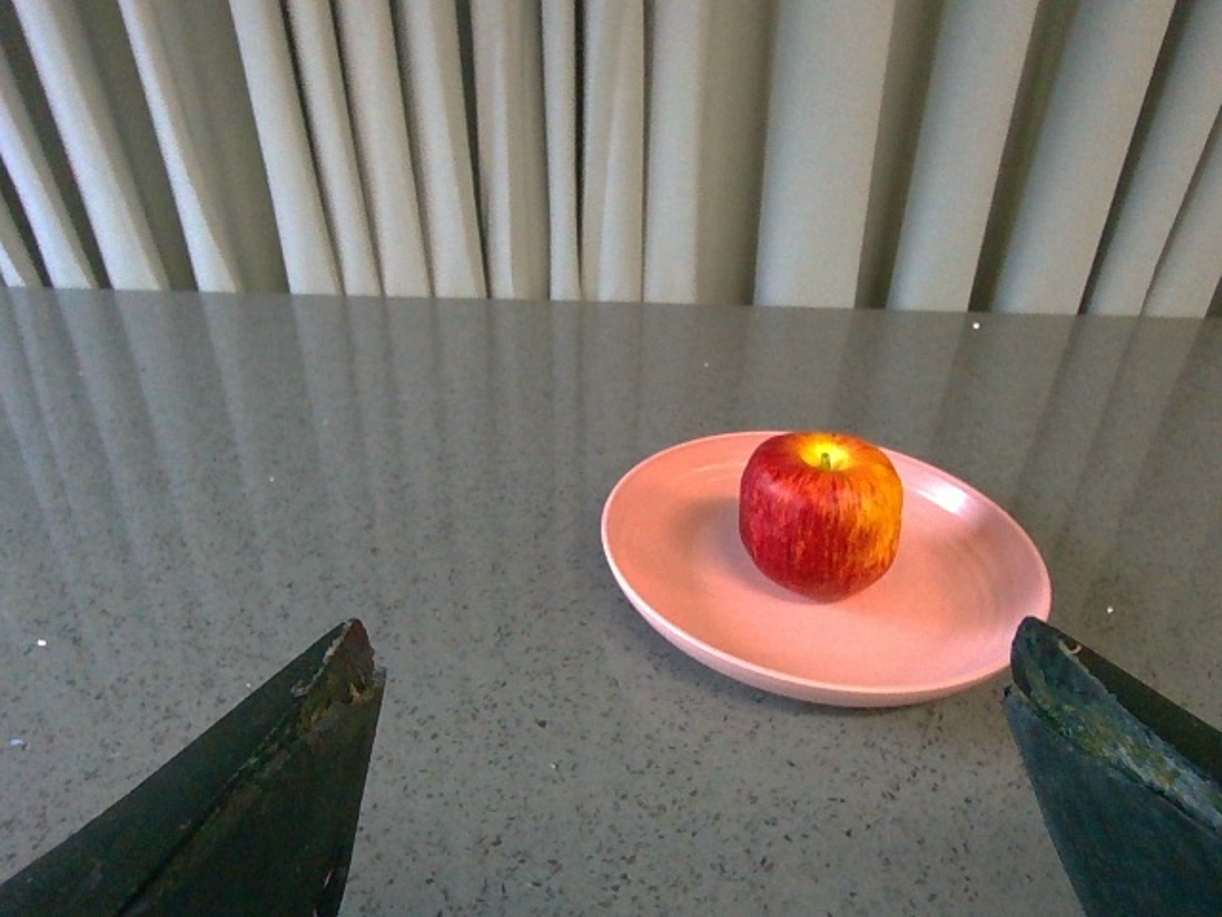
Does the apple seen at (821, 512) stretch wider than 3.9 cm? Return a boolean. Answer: True
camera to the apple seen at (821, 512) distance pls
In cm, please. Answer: 30.5 cm.
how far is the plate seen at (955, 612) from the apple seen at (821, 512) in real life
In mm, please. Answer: 81 mm.
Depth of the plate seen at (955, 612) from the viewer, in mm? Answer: 327 mm.
